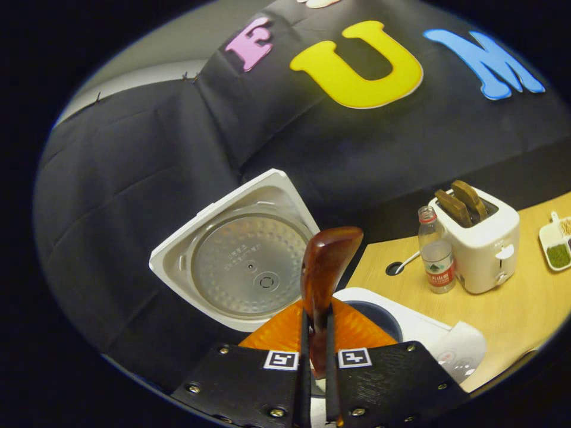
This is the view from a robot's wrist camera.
How far away from the viewer does the spot at pixel (x=281, y=161) sit, in centimeters? No need to be exact.

64

How much depth separates the spot at pixel (x=219, y=286) from the spot at pixel (x=317, y=82), in centimeters? No need to be exact.

19

the spot at pixel (x=226, y=165) vs the spot at pixel (x=358, y=113), which is further away

spot at pixel (x=226, y=165)

For this image, determine the depth of the spot at pixel (x=436, y=98). I need it in centimeters. No need to be exact.

26

Say whether the spot at pixel (x=250, y=279) is located less than 14 cm from the camera that shot this. Yes or no?

No.

